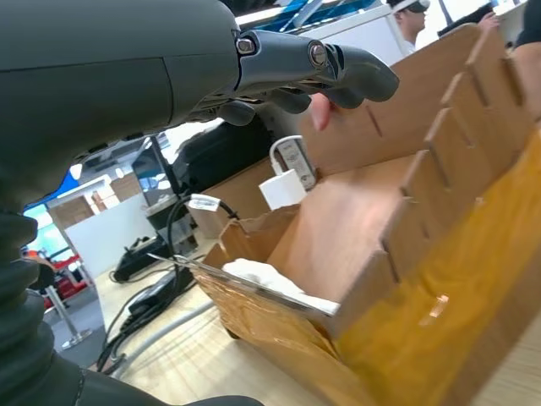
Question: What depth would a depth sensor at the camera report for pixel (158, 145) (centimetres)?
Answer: 122.9cm

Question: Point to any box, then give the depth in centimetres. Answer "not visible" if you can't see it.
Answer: (471, 254), 16.2cm

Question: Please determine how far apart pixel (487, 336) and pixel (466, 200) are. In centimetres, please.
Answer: 6.5cm

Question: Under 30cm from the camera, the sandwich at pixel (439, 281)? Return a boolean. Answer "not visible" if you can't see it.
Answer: not visible

